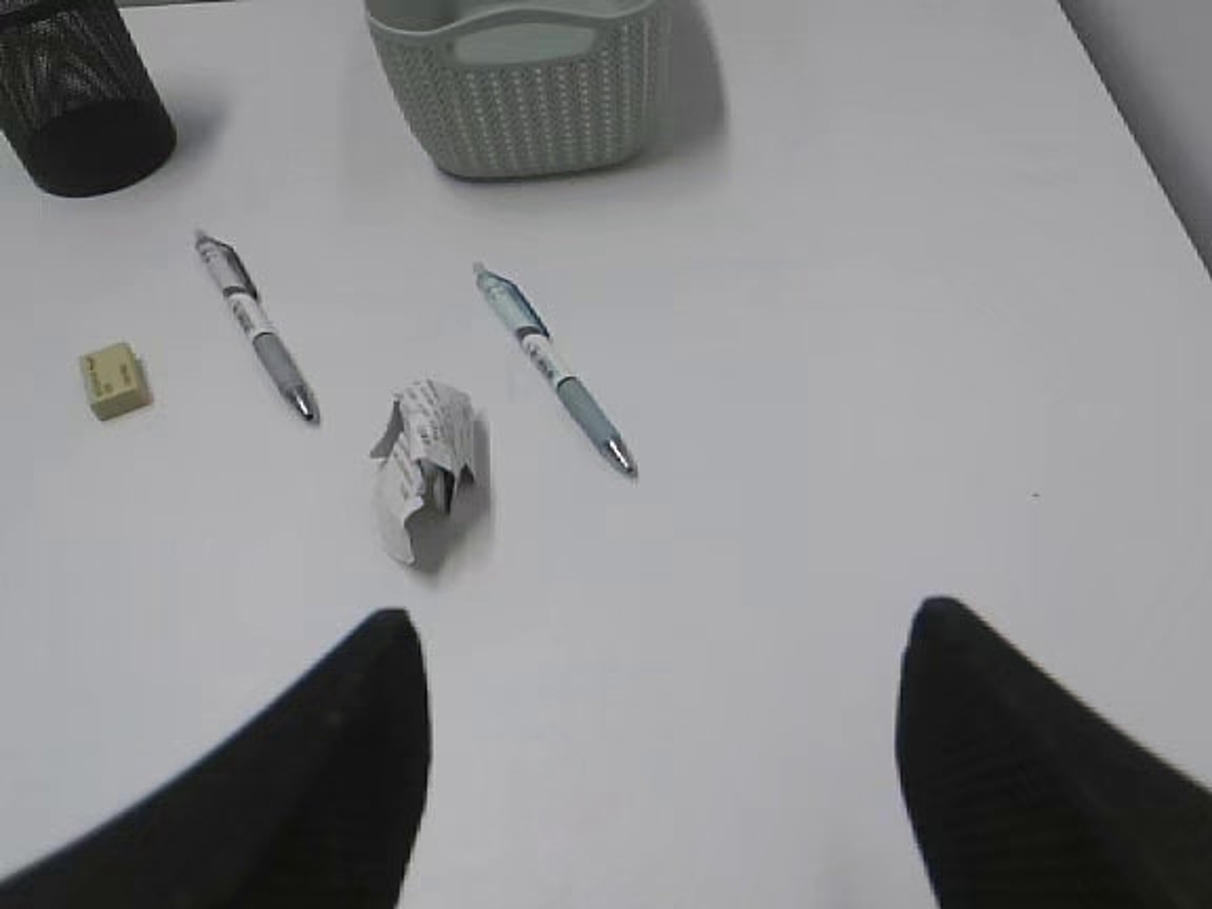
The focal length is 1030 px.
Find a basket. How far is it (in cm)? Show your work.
Pixel: (512, 89)
Edges: (392, 89), (661, 89)
Size in the image = 661 - 392 = 269 px
Physical size ≈ 12.9 cm
Depth = focal length · physical size / size in the image = 1030 · 12.9 / 269 = 49.4 cm
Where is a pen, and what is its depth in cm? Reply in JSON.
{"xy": [508, 299], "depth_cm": 47.7}
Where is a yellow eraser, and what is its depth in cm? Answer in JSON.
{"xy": [114, 377], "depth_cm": 44.8}
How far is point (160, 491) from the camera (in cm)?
42.2
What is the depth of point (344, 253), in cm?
50.8
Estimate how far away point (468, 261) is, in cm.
50.0
